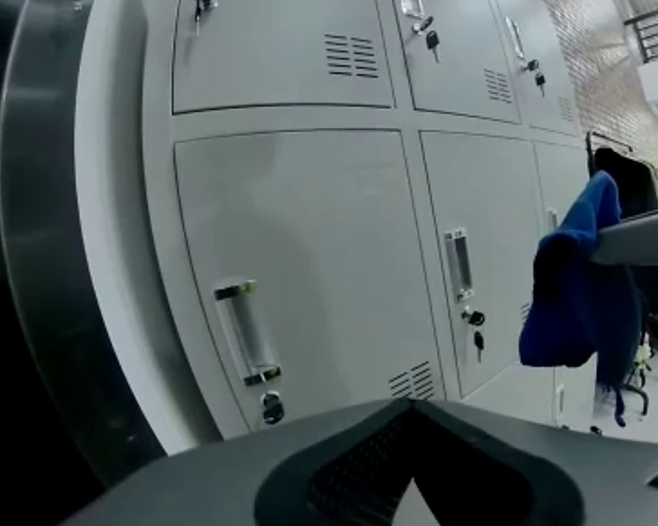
- Can you measure the spot at [248, 275] to the cloth at [570, 295] in m?
- 0.282 meters
- does the camera sit more than 0.1 meters from the spot at [299, 185]
- yes
- Estimate the camera's range to the spot at [206, 373]. Report lengths in m.
- 0.276 meters
- Say how far the spot at [299, 185] is from the spot at [206, 373]. Report lengths in m.
- 0.217 meters
- Which is at less depth: the cloth at [570, 295] or the spot at [306, 253]?
- the cloth at [570, 295]
- I want to know how far the spot at [443, 302] is from the spot at [595, 302]. Report lengths in m.
- 0.233 meters
- Guess how far the spot at [443, 302] is from the lens. Report lengths in m.
- 0.354 meters
